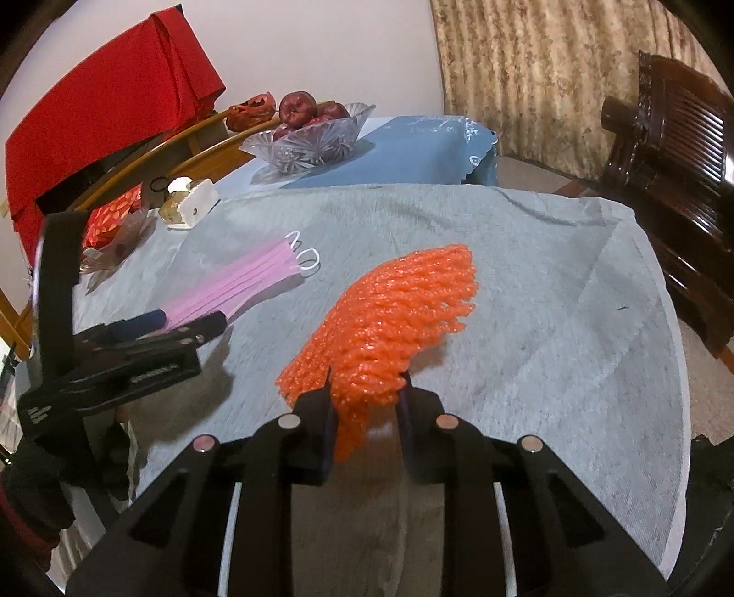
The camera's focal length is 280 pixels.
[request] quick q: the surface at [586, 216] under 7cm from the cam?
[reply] no
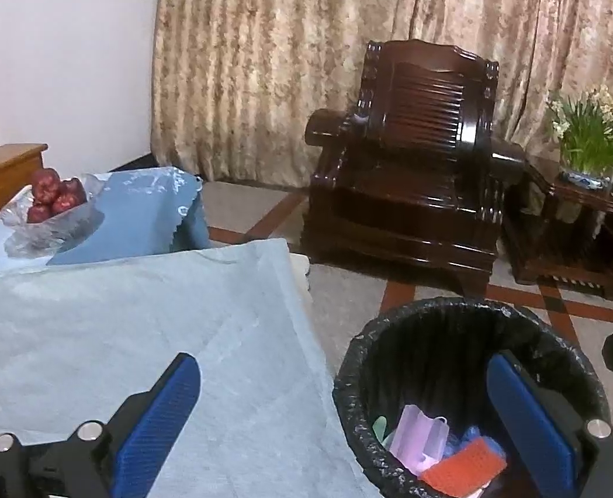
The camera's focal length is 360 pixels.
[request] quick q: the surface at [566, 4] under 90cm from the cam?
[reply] no
